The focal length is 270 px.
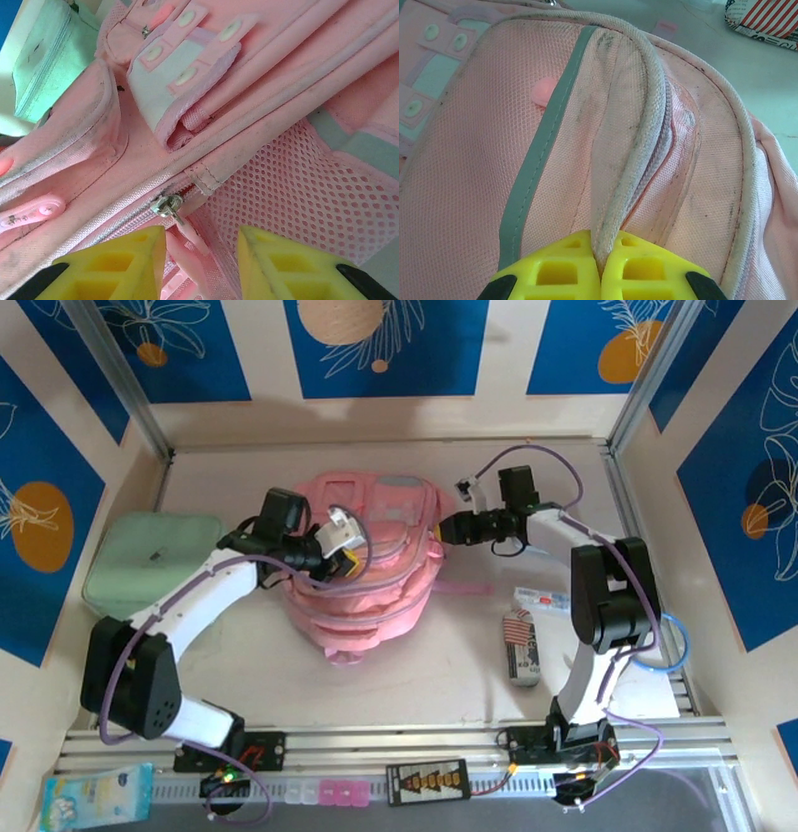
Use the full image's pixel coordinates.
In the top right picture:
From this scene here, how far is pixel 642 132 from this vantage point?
0.094m

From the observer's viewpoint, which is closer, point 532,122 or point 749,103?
point 532,122

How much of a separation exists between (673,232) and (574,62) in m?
0.091

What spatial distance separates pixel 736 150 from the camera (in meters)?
0.118

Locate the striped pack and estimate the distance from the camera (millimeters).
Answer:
(776, 12), 295 millimeters

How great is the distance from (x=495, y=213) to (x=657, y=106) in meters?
0.090

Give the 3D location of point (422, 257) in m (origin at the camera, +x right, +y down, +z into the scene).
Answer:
(-0.089, 0.054, 0.133)

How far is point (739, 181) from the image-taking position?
11.3 cm

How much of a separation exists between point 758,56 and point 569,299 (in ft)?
1.154

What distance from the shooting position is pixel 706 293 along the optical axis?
56mm

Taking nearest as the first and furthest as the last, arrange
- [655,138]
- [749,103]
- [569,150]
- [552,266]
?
[552,266]
[655,138]
[569,150]
[749,103]

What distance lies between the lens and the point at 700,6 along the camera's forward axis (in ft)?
1.109

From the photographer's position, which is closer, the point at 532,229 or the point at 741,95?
the point at 532,229

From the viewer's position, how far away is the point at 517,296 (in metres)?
0.056

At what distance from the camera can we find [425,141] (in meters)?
0.152

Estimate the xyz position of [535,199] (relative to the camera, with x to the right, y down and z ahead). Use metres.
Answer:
(-0.028, 0.022, 0.117)

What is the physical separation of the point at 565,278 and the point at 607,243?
0.016 meters

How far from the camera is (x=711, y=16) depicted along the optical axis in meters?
0.335
